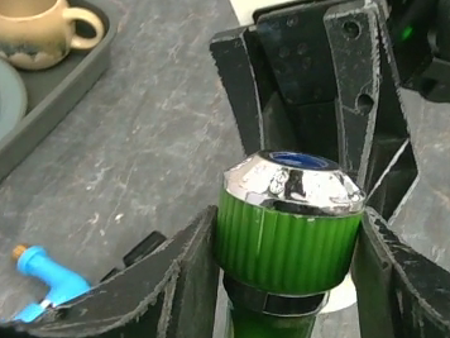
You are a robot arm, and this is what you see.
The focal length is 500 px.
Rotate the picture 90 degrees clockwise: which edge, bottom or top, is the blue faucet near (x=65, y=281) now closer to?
Top.

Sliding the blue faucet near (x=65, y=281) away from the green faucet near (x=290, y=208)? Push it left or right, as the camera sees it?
Left.

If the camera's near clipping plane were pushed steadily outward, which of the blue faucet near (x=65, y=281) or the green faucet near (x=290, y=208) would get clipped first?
The green faucet.

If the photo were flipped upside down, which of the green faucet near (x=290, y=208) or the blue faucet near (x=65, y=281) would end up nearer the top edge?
The blue faucet.

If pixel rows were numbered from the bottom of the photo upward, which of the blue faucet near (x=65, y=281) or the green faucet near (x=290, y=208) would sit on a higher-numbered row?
The green faucet.

